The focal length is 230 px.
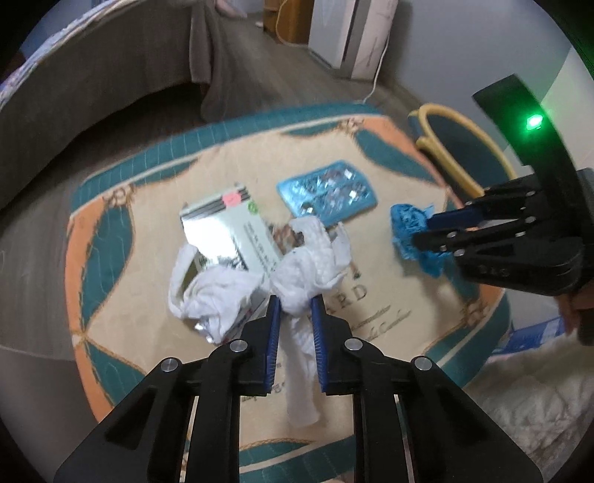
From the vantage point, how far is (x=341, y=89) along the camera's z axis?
2.624ft

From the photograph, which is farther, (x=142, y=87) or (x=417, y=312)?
(x=142, y=87)

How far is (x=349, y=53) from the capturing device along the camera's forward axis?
0.737 meters

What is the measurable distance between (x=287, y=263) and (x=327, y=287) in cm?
2.5

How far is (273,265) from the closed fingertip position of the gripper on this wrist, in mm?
58

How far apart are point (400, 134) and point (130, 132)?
0.853 meters

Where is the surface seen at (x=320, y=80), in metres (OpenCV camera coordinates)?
(0.105, -0.733, 0.821)

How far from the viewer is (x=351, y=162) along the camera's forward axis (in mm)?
266

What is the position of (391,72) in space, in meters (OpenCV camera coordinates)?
(0.464, -0.848, 0.813)

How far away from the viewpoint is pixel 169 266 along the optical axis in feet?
0.635

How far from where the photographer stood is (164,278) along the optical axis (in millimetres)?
188

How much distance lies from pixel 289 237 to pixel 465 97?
2.891 feet

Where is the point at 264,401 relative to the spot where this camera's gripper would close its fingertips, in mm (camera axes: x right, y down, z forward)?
(-26, 92, 23)

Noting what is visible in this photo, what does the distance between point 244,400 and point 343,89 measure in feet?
3.475

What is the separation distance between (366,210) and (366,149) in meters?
0.099

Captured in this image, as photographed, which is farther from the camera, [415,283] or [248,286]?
[415,283]

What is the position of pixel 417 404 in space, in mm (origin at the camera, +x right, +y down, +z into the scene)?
(36, 48, 50)

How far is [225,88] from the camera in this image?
23.94 inches

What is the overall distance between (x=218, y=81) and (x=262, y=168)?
53.2 cm

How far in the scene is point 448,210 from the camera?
0.243m

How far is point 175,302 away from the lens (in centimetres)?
16.0

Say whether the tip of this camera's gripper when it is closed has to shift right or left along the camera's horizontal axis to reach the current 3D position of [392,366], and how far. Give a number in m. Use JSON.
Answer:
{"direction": "right", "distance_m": 0.032}

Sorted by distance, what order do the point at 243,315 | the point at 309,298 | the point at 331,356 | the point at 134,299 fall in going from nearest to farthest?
the point at 331,356 < the point at 309,298 < the point at 243,315 < the point at 134,299

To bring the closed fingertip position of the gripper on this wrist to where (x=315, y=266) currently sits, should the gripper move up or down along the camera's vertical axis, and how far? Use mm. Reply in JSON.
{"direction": "up", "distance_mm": 24}

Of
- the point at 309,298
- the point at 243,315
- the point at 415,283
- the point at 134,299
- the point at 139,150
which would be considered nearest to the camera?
the point at 309,298

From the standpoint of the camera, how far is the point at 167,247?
201 mm

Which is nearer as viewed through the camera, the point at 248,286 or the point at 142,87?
the point at 248,286
